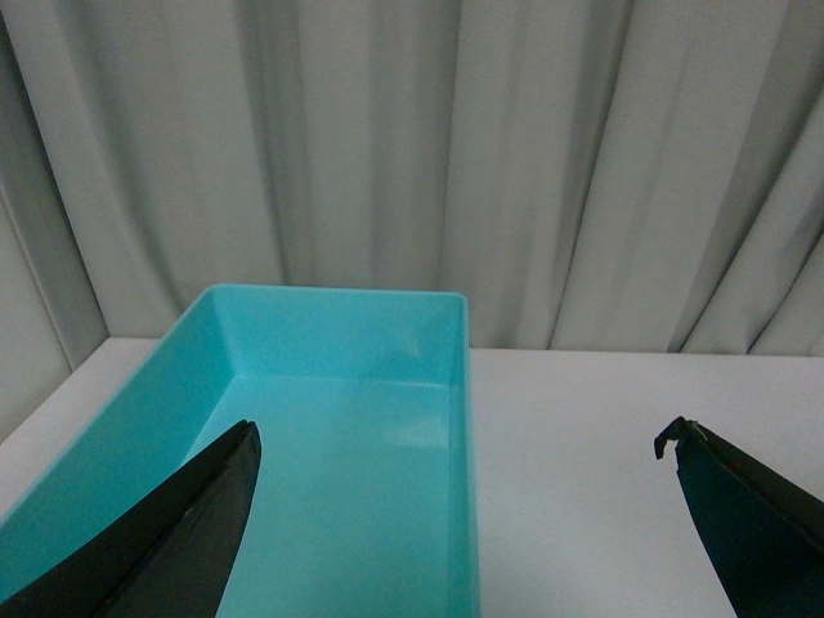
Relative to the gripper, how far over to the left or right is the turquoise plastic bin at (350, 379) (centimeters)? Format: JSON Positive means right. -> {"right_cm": -7}
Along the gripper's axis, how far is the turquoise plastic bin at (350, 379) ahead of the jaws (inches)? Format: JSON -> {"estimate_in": 13}
